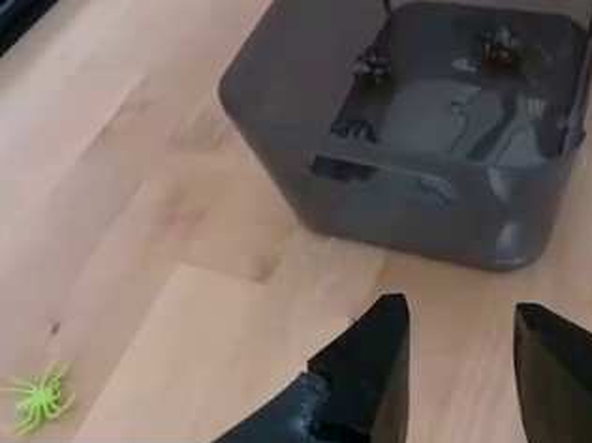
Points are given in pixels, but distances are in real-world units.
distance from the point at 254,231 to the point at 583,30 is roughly 22 cm
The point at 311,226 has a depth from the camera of 29 cm.
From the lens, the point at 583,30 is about 33 cm away.
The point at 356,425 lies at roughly 6 cm from the camera.
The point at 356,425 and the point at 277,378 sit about 20 cm from each other.
